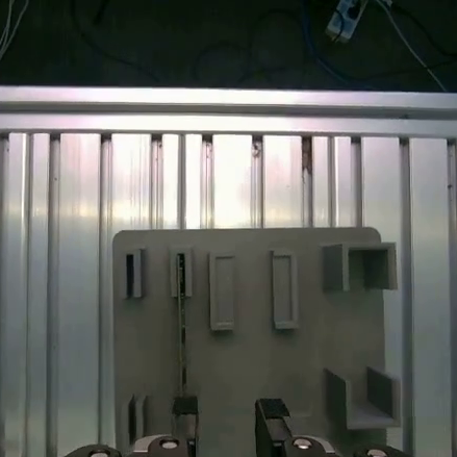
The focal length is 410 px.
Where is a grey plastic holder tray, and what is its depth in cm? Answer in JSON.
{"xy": [286, 323], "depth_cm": 30.3}
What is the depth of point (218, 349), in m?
0.311
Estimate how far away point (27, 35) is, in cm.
117.8
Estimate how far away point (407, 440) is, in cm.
32.2
